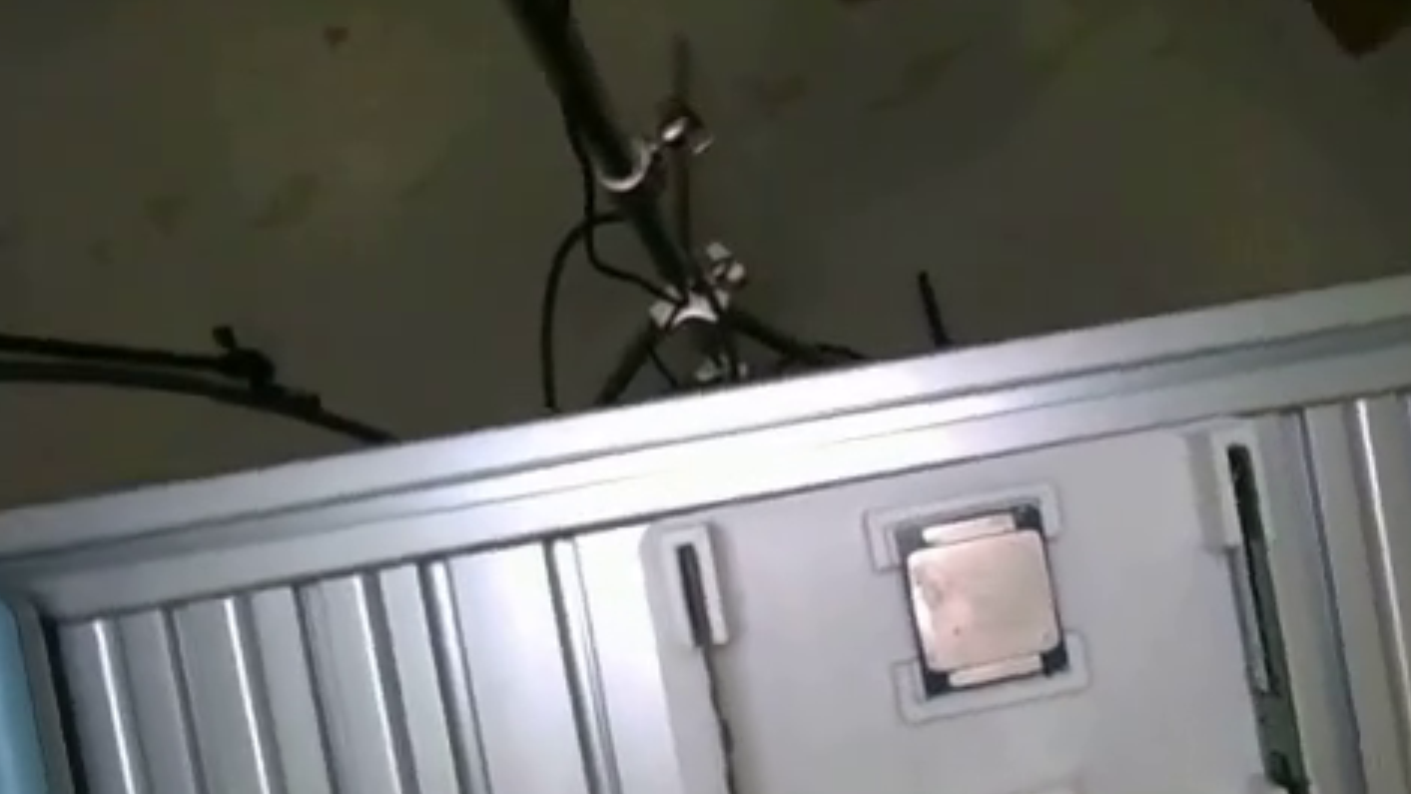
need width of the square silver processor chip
~4.2 cm

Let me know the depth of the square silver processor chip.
~35.1 cm

